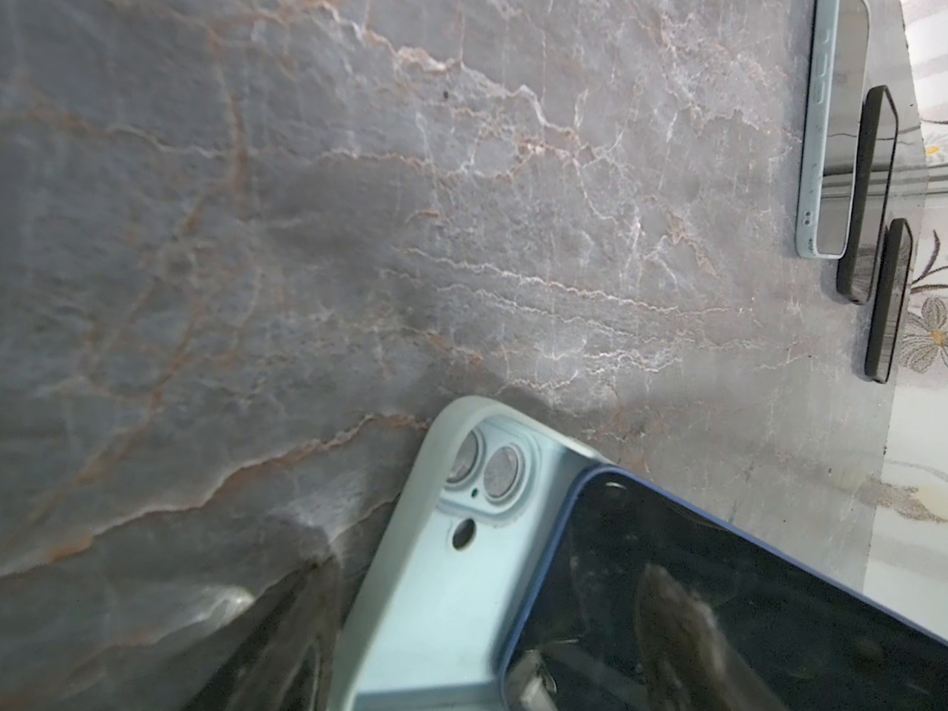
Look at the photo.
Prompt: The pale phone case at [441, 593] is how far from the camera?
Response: It's 4.6 in away.

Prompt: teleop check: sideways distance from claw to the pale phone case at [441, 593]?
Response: 0.4 in left to line up with the pale phone case at [441, 593].

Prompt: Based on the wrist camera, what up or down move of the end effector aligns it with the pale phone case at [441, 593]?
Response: 0.9 in down in the wrist view.

